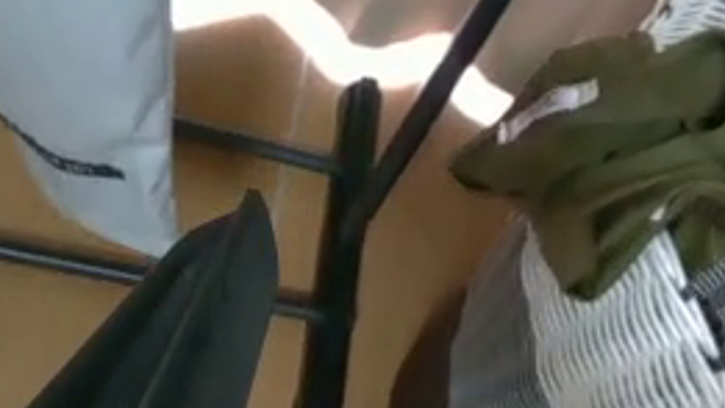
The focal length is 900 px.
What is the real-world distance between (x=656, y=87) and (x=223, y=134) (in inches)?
20.53

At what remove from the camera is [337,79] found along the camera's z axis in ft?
3.082

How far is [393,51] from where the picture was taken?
0.973 metres

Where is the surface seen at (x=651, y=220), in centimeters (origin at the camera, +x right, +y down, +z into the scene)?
(14.5, 0.8, 43.4)

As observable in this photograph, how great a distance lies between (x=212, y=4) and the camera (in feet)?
3.042

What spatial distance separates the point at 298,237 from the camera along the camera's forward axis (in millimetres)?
866

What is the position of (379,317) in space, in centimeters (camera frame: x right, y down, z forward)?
(1.8, 11.0, 87.0)

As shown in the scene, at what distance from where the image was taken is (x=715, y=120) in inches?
16.58

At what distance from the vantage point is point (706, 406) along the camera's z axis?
0.438 m

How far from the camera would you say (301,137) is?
903mm

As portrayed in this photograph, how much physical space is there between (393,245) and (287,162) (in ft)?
0.421

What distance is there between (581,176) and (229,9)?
0.563 m

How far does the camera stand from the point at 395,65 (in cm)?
96.4

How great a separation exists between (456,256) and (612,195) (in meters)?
0.487

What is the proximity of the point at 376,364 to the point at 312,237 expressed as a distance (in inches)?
5.29

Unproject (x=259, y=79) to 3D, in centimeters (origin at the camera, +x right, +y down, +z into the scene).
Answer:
(-9.4, -11.9, 91.3)

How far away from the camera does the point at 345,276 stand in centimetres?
84.8
